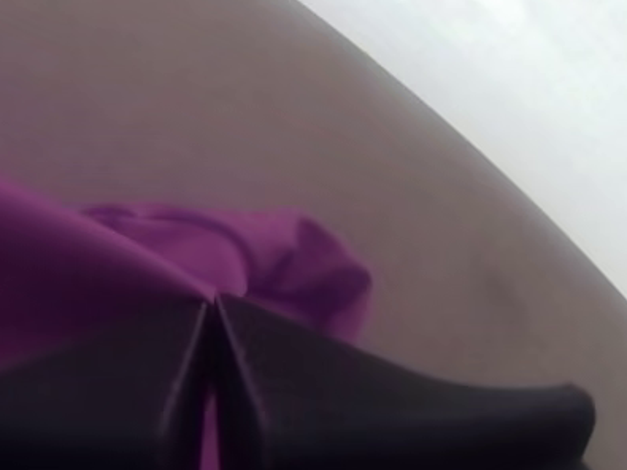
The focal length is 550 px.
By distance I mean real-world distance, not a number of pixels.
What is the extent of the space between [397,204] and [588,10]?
0.169m

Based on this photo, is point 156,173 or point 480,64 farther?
point 480,64

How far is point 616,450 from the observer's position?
19.9 cm

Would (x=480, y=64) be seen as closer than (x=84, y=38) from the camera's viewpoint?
No

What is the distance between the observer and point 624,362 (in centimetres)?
20.6

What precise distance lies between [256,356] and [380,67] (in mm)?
145

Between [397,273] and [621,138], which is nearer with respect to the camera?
[397,273]

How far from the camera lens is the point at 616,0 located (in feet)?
0.842

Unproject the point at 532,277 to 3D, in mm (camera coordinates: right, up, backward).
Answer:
(83, -18, -195)

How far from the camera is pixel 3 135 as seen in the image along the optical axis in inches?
5.62

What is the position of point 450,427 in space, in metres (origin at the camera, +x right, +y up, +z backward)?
(0.011, -0.015, -0.041)

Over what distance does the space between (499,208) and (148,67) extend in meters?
0.133

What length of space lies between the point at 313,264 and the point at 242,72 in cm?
6.9

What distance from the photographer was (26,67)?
0.148 m

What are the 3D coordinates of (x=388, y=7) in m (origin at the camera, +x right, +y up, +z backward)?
(0.031, 0.086, -0.195)

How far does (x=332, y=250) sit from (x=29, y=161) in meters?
0.092

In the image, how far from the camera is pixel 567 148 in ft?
0.701

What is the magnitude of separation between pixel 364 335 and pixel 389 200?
4.5 cm

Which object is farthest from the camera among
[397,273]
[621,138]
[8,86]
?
[621,138]

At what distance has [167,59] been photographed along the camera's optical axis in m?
0.163

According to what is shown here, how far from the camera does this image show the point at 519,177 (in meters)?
0.201

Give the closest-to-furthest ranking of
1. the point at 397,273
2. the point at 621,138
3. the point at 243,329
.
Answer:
the point at 243,329, the point at 397,273, the point at 621,138

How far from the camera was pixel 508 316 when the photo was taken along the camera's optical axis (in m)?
0.189
